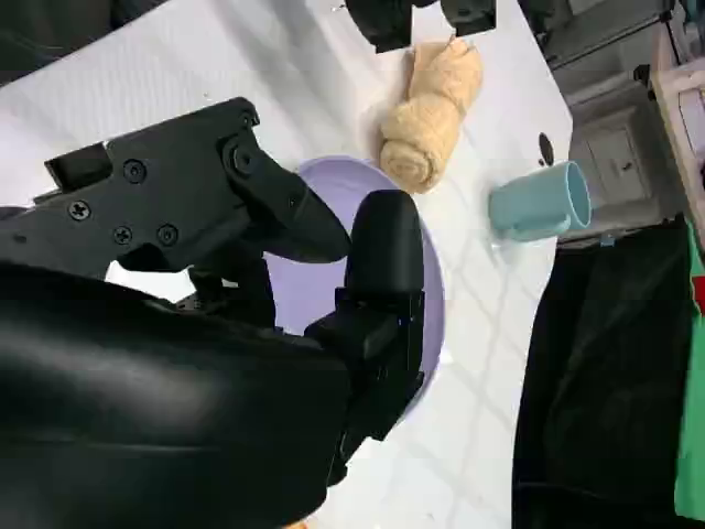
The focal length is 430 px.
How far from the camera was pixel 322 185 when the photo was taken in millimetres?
307

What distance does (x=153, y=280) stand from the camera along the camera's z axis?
21.9 cm

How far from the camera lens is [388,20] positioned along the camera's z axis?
26.8 cm

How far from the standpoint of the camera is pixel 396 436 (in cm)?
33.0

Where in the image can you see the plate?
(432, 290)

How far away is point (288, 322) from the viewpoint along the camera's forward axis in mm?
271

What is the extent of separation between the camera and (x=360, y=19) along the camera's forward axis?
0.889ft

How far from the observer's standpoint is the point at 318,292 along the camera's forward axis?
0.956 ft
